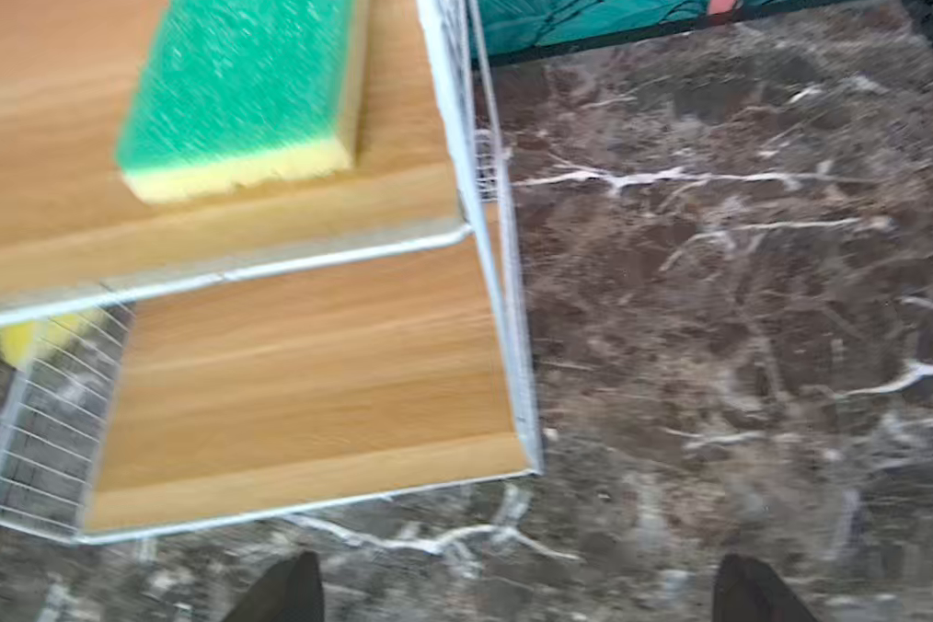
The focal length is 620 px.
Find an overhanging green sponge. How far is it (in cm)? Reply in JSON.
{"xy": [246, 105], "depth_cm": 18.6}
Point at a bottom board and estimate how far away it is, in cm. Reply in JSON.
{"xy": [319, 385], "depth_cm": 42.3}
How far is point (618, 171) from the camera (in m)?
0.501
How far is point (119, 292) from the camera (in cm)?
18.6
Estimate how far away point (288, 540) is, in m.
0.387
